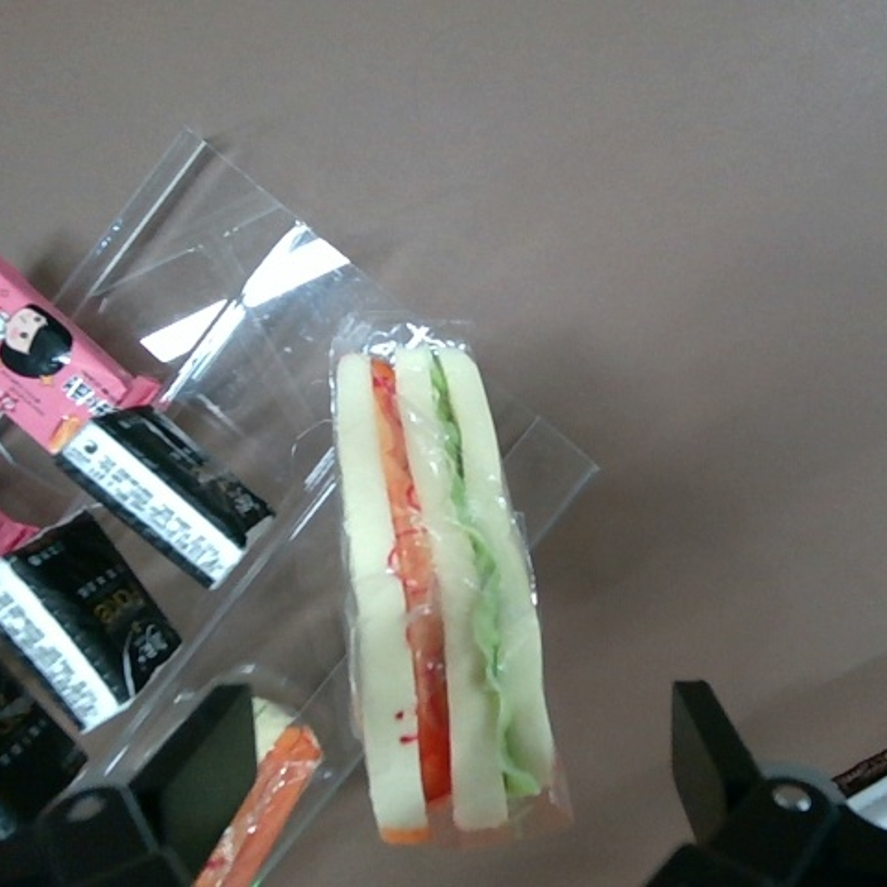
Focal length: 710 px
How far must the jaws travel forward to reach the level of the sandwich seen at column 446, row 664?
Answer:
Roughly 2.8cm.
